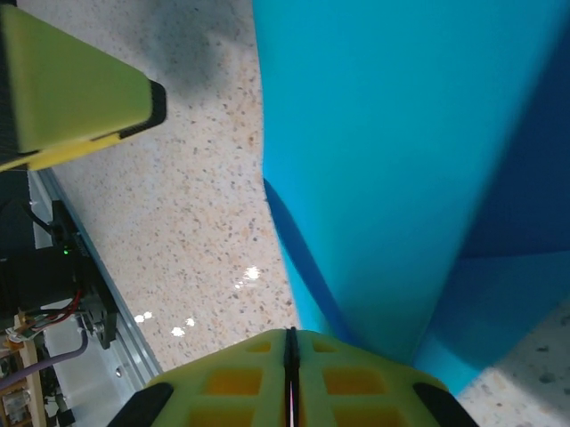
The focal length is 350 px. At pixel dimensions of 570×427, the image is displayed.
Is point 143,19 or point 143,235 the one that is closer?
point 143,19

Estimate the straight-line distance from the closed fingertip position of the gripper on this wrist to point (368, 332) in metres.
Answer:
0.030

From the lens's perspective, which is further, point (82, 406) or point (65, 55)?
point (82, 406)

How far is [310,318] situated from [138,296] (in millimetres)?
204

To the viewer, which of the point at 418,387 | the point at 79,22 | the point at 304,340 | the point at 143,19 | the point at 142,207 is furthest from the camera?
the point at 79,22

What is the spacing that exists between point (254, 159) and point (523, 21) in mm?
99

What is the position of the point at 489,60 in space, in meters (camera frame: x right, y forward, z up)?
(0.045, 0.077, 0.035)

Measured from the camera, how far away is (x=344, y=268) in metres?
0.116

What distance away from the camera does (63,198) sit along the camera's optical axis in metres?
0.436

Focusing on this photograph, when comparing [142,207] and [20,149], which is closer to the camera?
[20,149]

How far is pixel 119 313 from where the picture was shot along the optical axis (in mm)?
337

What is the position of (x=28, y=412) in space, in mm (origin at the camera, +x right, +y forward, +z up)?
(-1360, 1826, -1033)

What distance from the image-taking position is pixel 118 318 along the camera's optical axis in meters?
0.344

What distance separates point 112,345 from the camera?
0.365 metres

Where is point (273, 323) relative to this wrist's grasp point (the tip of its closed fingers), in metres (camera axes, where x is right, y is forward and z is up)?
(-0.007, 0.064, -0.013)

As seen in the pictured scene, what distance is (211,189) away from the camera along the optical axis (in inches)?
6.93

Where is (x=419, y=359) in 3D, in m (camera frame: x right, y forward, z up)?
(0.038, 0.100, -0.041)

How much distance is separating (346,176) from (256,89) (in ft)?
0.187

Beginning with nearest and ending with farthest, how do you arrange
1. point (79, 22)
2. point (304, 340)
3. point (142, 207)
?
point (304, 340) → point (142, 207) → point (79, 22)

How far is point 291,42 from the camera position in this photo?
0.118 meters

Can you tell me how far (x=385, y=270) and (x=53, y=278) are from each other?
0.379 metres

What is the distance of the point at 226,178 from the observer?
16.4cm

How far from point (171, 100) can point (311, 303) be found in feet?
0.443

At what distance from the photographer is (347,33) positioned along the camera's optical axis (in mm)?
102

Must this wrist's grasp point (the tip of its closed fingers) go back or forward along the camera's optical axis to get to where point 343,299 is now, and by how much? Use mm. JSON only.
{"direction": "forward", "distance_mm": 24}

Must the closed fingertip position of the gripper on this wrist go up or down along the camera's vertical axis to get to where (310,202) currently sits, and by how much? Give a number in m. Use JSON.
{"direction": "up", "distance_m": 0.040}

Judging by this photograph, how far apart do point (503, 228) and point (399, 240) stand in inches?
1.05
